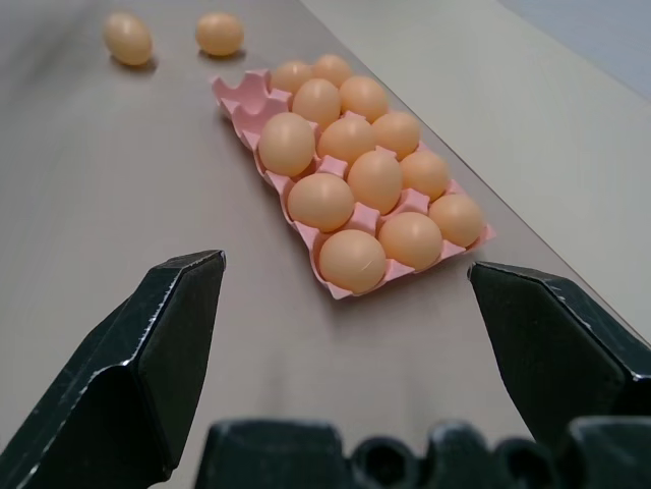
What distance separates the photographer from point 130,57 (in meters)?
0.348

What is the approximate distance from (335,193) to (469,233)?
0.095 m

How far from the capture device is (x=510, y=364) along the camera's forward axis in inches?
3.30

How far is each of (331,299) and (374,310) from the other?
0.028 metres

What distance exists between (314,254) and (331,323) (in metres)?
0.042

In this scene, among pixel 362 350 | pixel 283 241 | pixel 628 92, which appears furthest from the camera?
pixel 628 92

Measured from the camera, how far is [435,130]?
0.384 m

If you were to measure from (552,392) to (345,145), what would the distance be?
24.2 cm

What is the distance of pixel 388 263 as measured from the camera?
0.798 feet

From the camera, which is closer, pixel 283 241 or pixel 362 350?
pixel 362 350

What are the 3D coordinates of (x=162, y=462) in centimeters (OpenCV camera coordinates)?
(-2.6, 3.6, 6.5)

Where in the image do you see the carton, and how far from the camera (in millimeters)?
(240, 97), 342 millimeters

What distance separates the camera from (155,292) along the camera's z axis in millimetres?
68

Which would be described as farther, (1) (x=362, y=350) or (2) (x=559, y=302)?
(1) (x=362, y=350)

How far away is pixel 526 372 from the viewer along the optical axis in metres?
0.078

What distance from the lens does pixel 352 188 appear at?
0.903 feet

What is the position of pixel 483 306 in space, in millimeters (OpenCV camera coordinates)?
(39, 15, 97)

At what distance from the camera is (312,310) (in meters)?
0.244
